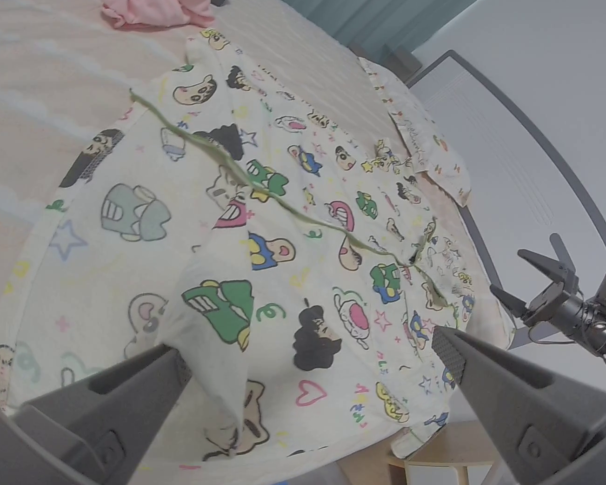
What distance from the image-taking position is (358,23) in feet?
3.66

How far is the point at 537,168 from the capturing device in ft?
2.02

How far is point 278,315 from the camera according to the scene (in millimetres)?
174

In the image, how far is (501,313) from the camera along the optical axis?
599 mm

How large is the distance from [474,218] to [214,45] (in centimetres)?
98.8

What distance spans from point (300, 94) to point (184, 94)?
234mm

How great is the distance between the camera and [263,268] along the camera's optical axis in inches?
7.18

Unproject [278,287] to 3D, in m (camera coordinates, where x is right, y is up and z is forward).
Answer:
(-0.019, -0.034, 0.184)

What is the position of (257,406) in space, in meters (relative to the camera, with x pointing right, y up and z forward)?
(-0.030, -0.105, 0.139)

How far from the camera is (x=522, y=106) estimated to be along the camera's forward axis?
2.213ft

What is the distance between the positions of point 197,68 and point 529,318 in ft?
1.87

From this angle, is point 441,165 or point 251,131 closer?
point 251,131

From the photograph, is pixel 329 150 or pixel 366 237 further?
pixel 329 150

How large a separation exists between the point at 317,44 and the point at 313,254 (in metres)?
0.82

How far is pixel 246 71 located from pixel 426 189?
55.9 cm

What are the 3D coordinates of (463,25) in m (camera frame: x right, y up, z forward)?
(0.979, 1.301, 0.915)

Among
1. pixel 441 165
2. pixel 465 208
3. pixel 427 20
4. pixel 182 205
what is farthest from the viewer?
pixel 427 20

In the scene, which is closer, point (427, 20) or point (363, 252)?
point (363, 252)

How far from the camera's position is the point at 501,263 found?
69.6 cm

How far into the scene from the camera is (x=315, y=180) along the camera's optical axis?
0.936ft

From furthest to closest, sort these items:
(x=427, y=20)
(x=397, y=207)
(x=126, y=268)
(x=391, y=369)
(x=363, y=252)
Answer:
1. (x=427, y=20)
2. (x=397, y=207)
3. (x=363, y=252)
4. (x=391, y=369)
5. (x=126, y=268)

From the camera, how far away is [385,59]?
4.210ft

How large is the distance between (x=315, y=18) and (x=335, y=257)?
156.6 cm
